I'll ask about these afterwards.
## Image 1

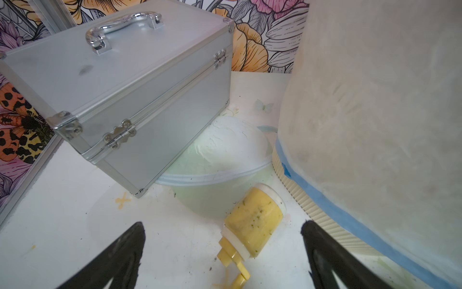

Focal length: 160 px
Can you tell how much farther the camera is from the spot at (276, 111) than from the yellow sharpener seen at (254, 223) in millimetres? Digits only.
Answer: 210
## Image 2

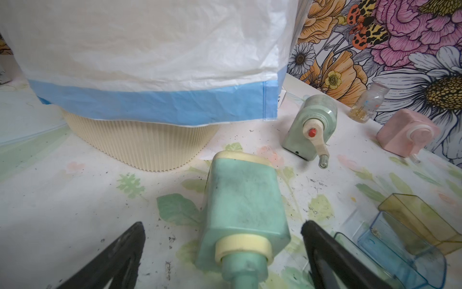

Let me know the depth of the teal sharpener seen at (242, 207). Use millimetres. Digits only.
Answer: 103
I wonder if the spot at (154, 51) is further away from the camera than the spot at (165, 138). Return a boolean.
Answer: false
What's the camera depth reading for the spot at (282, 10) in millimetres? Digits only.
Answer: 95
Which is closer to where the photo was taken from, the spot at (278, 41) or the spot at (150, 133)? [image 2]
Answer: spot at (278, 41)
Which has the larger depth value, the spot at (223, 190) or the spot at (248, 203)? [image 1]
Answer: spot at (223, 190)
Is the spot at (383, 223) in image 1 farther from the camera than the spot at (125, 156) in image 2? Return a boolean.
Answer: false
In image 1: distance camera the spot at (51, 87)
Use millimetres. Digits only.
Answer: 154
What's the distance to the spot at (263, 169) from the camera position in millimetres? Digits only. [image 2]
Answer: 129
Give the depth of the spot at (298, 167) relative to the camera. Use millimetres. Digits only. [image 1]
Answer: 190
